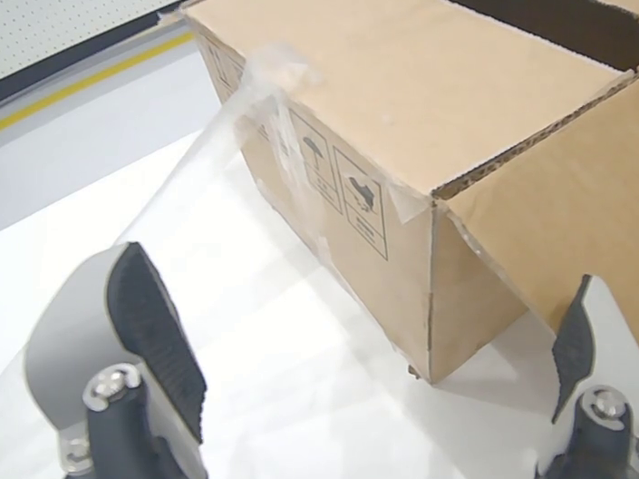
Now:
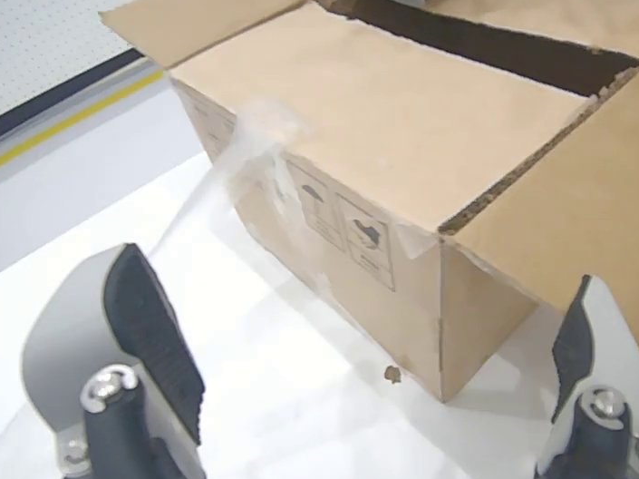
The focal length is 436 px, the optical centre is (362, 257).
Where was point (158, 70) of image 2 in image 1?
[189, 30]
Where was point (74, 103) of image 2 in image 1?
[104, 59]
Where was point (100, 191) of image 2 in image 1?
[122, 149]
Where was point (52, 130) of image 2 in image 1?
[80, 83]
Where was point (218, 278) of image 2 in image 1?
[226, 239]
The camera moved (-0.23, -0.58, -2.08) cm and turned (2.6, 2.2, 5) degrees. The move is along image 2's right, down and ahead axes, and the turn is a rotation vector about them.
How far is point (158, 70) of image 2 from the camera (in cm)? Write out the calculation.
In image 1: (189, 30)
Lens distortion: too large to triangulate
Depth ≈ 218.2 cm
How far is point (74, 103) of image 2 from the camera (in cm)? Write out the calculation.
In image 1: (104, 59)
Lens distortion: too large to triangulate
Depth ≈ 208.0 cm
